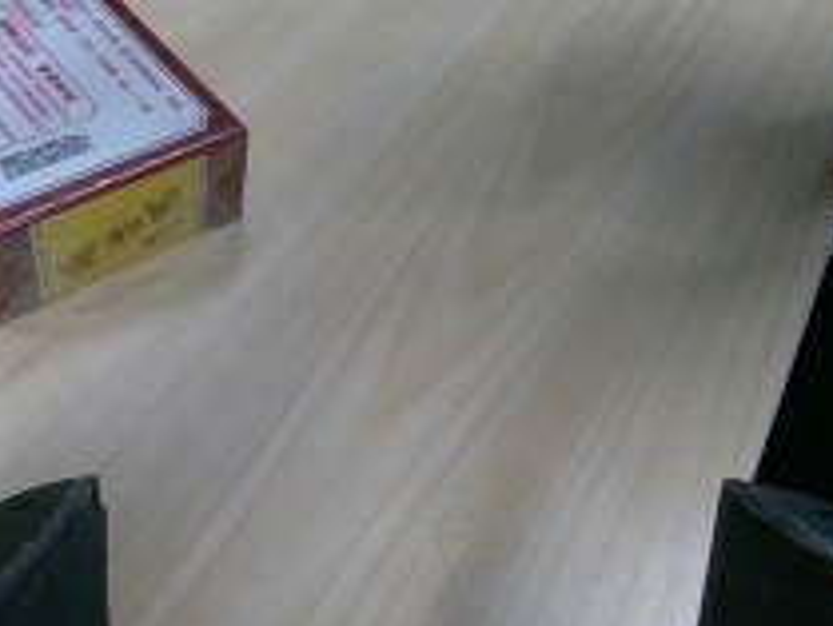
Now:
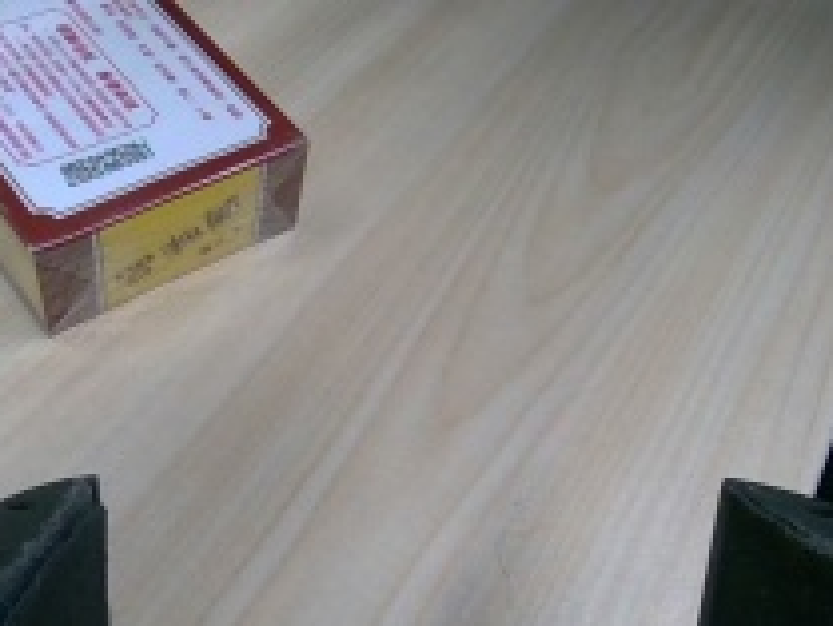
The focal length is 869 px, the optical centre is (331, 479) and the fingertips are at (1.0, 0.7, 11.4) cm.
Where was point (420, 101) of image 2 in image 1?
[368, 92]
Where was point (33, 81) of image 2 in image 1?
out of view
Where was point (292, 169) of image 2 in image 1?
[234, 160]
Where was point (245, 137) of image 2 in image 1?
[183, 129]
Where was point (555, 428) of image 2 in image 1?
[498, 413]
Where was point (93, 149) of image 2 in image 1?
[33, 141]
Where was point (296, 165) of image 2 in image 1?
[238, 156]
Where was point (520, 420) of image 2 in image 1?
[462, 405]
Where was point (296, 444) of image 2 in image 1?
[239, 432]
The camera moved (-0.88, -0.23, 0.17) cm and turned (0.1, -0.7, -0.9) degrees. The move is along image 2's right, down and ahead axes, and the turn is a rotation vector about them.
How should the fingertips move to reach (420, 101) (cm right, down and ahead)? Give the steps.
Match in image 1: (368, 92)
Lens distortion: small
Corrected for the turn = (368, 92) rotated by (-0.1, 0.7, 0.9) degrees = (385, 94)
Disparity in x = 385 - 420 = -35 px
Pixels from centre = 385 - 331 = 54 px
Depth = (focal length · move right - pixels from centre · move ahead) / disparity = (869 · (-0.88) - 54 · 0.17) / (-35) = (-764.72 - 9.18) / (-35) = -773.9 / (-35) = 22.1 cm
Right of the camera = (x - centre x) · depth / focal length = (420 - 331) · 22.1 / 869 = 2.3 cm
Down from the camera = (y - centre y) · depth / focal length = (101 - 479) · 22.1 / 869 = -9.6 cm
Offset = (right, down, depth) - fingertips = (2.3, -9.6, 22.1) - (1.0, 0.7, 11.4) = (1.3, -10.3, 10.7) cm
Between the fingers? no
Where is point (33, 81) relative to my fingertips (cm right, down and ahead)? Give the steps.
Match in image 1: out of view, so can't triangulate
Depth ≈ 16.4 cm
Right of the camera = (x - centre x) · depth / focal length = (33 - 331) · 16.4 / 869 = -5.6 cm
Down from the camera = (y - centre y) · depth / focal length = (81 - 479) · 16.4 / 869 = -7.5 cm
Offset = (right, down, depth) - fingertips = (-5.6, -7.5, 16.4) - (1.0, 0.7, 11.4) = (-6.6, -8.2, 5.0) cm
Between the fingers? no
